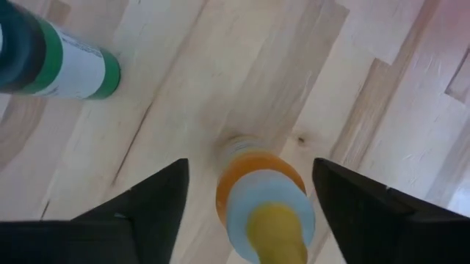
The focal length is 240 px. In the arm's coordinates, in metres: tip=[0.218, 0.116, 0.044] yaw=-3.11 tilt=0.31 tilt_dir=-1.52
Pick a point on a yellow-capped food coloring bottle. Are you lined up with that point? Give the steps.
Yellow-capped food coloring bottle: at (262, 209)
Spot straight below the gripper: (256, 172)
Error right in the picture ≈ -0.002 m
Error up in the picture ≈ -0.002 m
Picture right, in the arm's axes = (cos(yaw), sin(yaw)) = (cos(-3.11), sin(-3.11)) = (-1.000, -0.032)
Picture up, in the arm's axes = (-sin(yaw), cos(yaw)) = (0.032, -1.000)
Move = error right × picture right + error up × picture up = -0.002 × (-1.000, -0.032) + (-0.002) × (0.032, -1.000) = (0.002, 0.002) m
Target = tip + move = (0.218, 0.116) + (0.002, 0.002) = (0.220, 0.118) m
Distance to move = √(0.002² + 0.002²) = 0.003 m
Lined up (within 0.02 m)? 0.003 < 0.02, so yes
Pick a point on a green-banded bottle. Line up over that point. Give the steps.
Green-banded bottle: at (63, 65)
Spot straight below the gripper: (256, 172)
Error right in the picture ≈ -0.082 m
Error up in the picture ≈ 0.046 m
Picture right, in the arm's axes = (cos(yaw), sin(yaw)) = (cos(-3.11), sin(-3.11)) = (-1.000, -0.032)
Picture up, in the arm's axes = (-sin(yaw), cos(yaw)) = (0.032, -1.000)
Move = error right × picture right + error up × picture up = -0.082 × (-1.000, -0.032) + 0.046 × (0.032, -1.000) = (0.083, -0.043) m
Target = tip + move = (0.218, 0.116) + (0.083, -0.043) = (0.301, 0.073) m
Distance to move = √(0.083² + (-0.043)²) = 0.093 m
Lined up before moving (within 0.02 m)? 0.093 ≥ 0.02, so no
